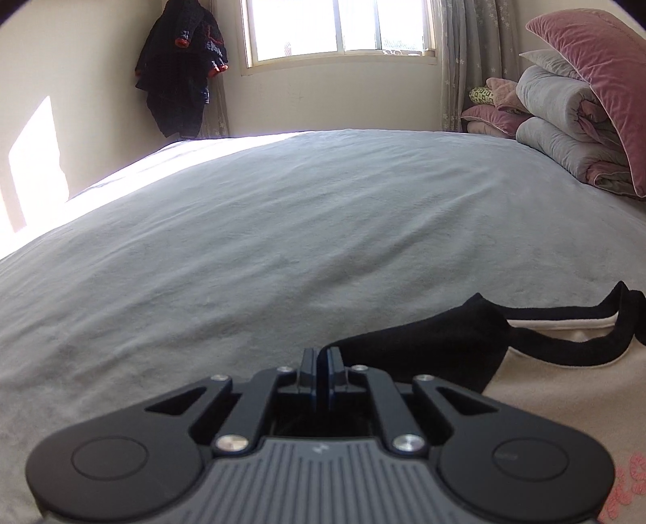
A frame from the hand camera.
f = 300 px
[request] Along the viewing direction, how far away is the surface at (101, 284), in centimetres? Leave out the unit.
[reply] 25.0
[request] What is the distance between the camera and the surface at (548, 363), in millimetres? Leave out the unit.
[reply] 135
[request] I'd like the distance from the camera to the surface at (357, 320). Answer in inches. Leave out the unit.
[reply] 7.5
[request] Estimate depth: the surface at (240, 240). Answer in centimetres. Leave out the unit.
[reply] 30.0
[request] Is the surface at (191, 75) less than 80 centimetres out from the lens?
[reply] No
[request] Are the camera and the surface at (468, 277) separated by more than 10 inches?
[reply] No
